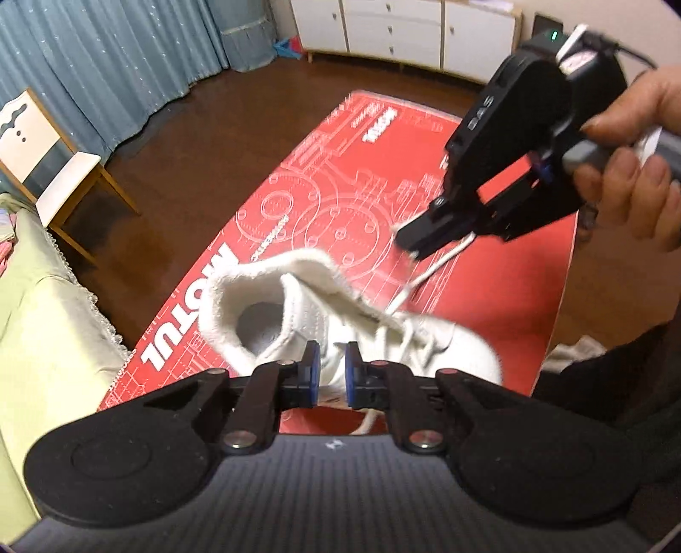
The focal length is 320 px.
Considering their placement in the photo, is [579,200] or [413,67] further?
[413,67]

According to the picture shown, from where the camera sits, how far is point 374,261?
1.085ft

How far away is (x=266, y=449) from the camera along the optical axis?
56mm

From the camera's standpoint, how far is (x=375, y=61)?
179.1 cm

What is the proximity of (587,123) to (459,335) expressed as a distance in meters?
0.18

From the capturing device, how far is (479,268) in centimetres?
31.1

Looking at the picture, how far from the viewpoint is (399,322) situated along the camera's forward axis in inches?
7.86

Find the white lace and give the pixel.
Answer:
(430, 272)

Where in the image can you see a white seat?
(55, 169)

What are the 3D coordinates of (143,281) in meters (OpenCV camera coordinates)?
(-0.814, 0.046, 1.182)

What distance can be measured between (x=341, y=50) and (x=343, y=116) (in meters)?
1.72

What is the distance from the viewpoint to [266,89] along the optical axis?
1791 millimetres

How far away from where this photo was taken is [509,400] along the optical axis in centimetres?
7.1

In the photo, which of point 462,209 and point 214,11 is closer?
point 462,209

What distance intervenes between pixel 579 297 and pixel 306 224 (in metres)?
1.03

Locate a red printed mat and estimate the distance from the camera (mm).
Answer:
[340,169], 399 mm

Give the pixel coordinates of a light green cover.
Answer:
(43, 340)

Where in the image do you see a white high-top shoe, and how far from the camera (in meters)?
(307, 323), 0.172 meters

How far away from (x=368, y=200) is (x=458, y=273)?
0.14 meters

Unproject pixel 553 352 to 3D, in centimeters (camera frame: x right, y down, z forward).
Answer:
(52.2, 19.4, 59.9)

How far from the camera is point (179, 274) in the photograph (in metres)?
1.17
